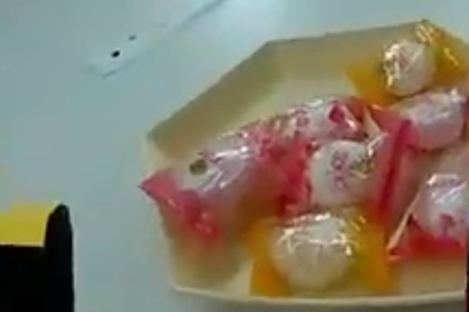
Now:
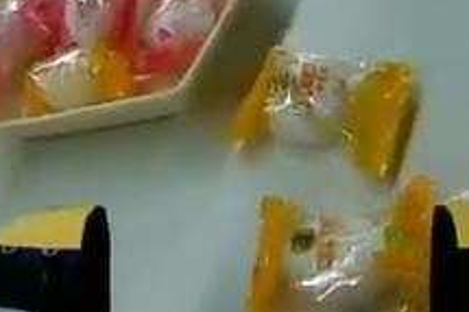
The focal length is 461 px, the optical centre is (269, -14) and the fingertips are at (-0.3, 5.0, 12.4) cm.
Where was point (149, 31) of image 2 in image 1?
[425, 214]
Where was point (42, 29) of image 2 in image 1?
[279, 183]
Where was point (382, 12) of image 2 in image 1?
out of view
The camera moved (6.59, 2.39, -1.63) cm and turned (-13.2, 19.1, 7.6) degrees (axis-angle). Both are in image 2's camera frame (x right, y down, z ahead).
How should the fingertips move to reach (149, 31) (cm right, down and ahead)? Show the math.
Same point in image 1: (425, 214)
Lens distortion: too large to triangulate
Depth ≈ 20.3 cm
Right of the camera = (x - centre x) × depth / focal length = (149 - 269) × 20.3 / 461 = -5.3 cm
Down from the camera = (y - centre y) × depth / focal length = (31 - (-14)) × 20.3 / 461 = 2.0 cm
Offset = (right, down, depth) - fingertips = (-5.3, 2.0, 20.3) - (-0.3, 5.0, 12.4) = (-5.0, -3.0, 7.9) cm
Is that point where the fingertips would close? no
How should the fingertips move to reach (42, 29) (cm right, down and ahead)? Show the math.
Same point in image 1: (279, 183)
Lens distortion: too large to triangulate
Depth ≈ 22.5 cm
Right of the camera ≈ -12.2 cm
Down from the camera ≈ 2.3 cm
Offset = (right, down, depth) - fingertips = (-12.2, 2.3, 22.5) - (-0.3, 5.0, 12.4) = (-11.9, -2.7, 10.1) cm
Is that point where the fingertips would close? no
